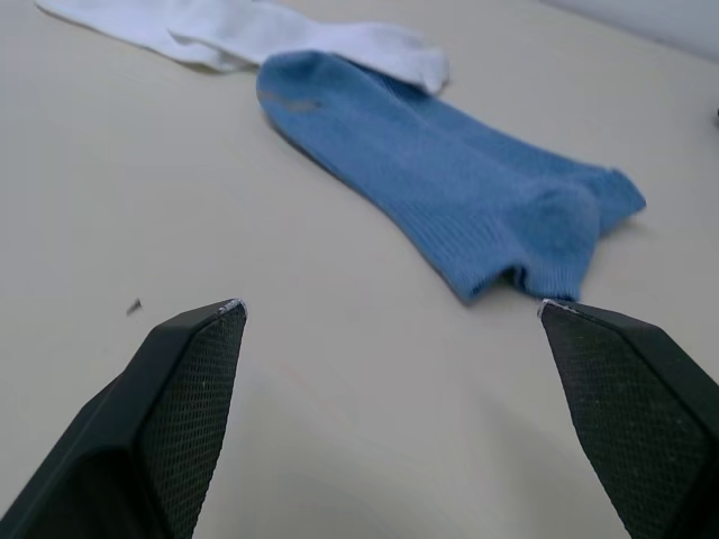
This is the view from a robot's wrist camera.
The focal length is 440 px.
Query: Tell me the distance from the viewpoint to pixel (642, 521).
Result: 2.6 inches.
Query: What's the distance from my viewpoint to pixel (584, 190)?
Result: 8.3 inches.
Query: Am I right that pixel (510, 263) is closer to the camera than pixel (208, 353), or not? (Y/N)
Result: N.
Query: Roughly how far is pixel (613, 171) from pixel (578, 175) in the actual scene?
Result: 0.7 inches.
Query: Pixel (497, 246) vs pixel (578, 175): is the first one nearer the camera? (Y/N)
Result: Y.
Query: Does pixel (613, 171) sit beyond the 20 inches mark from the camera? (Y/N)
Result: N.
